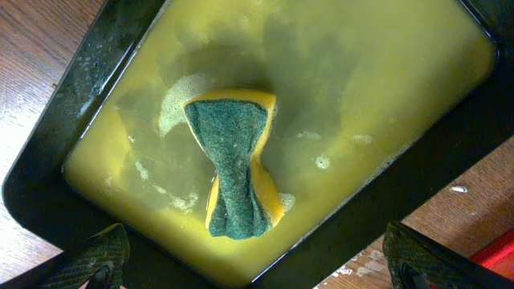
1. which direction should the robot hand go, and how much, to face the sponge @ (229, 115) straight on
left 1.1cm and up 3.4cm
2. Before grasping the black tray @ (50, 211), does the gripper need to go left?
yes
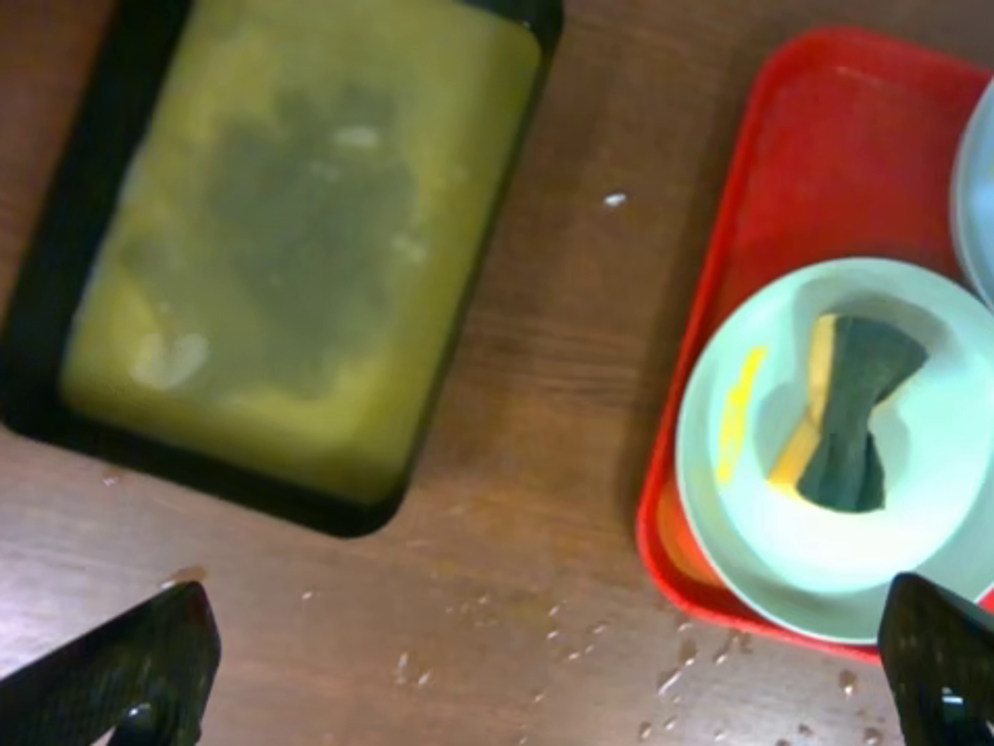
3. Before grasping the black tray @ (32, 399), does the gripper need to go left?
yes
